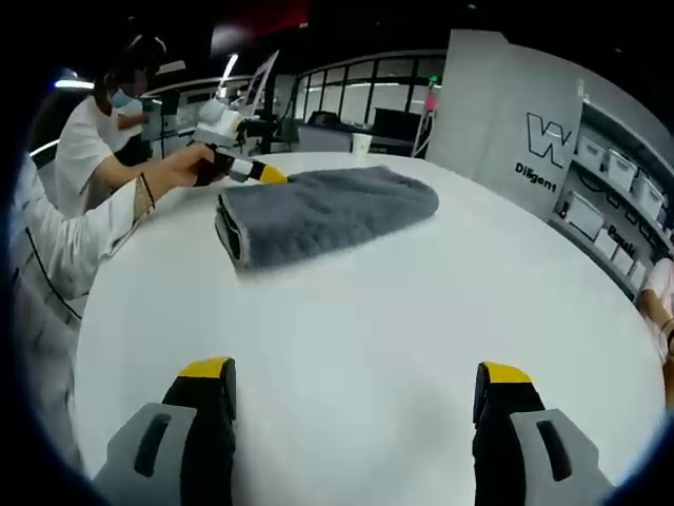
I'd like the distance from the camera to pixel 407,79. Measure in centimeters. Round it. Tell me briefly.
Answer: Measured from the camera, pixel 407,79 is 276 cm away.
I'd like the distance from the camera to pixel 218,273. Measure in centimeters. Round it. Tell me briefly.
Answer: Measured from the camera, pixel 218,273 is 19 cm away.
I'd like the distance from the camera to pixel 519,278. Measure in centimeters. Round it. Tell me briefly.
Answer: Measured from the camera, pixel 519,278 is 27 cm away.
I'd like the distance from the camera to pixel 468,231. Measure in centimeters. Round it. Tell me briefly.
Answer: Measured from the camera, pixel 468,231 is 37 cm away.
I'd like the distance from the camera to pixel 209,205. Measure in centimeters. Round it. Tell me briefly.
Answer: Measured from the camera, pixel 209,205 is 31 cm away.
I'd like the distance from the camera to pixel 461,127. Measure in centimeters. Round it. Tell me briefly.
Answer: Measured from the camera, pixel 461,127 is 198 cm away.
